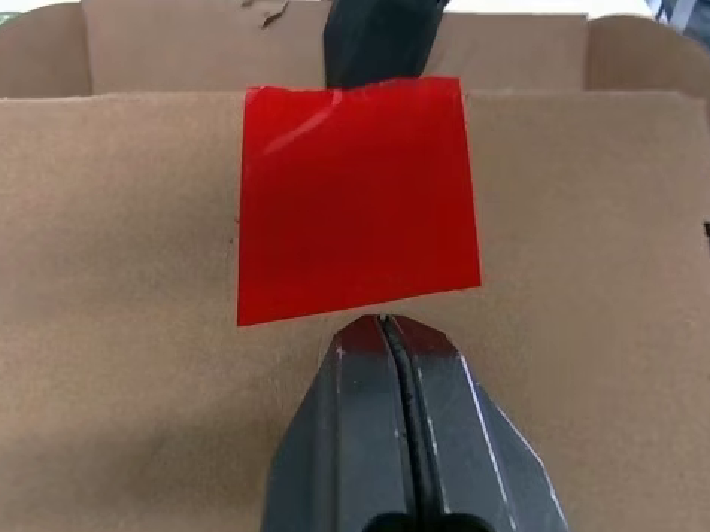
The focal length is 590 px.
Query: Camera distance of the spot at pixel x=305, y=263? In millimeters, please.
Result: 112mm
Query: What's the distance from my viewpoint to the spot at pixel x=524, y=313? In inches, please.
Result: 4.3in
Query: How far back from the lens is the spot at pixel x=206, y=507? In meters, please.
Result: 0.093m
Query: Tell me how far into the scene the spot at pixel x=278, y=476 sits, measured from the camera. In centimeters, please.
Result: 6.4cm
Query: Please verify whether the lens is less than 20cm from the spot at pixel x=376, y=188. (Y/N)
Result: Y
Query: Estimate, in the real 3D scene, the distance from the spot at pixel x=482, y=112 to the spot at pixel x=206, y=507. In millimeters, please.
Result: 93mm
